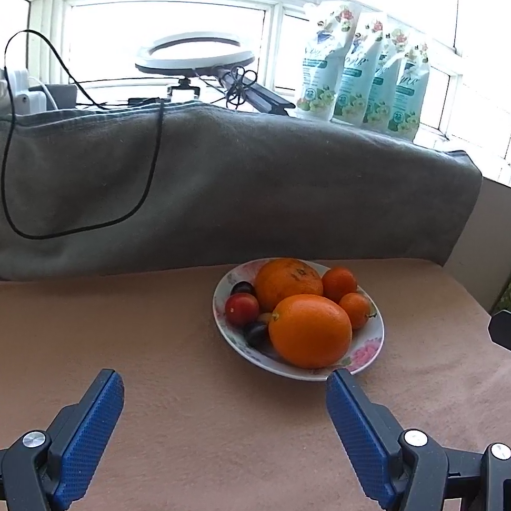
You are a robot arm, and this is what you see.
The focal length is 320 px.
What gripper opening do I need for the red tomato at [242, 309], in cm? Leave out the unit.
3.2

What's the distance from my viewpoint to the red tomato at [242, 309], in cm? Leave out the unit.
29.7

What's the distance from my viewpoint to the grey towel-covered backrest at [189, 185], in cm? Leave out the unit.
31.0

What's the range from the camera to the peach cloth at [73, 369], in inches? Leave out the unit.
10.5

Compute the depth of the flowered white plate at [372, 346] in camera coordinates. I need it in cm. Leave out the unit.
29.0

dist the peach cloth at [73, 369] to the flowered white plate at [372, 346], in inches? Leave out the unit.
11.2

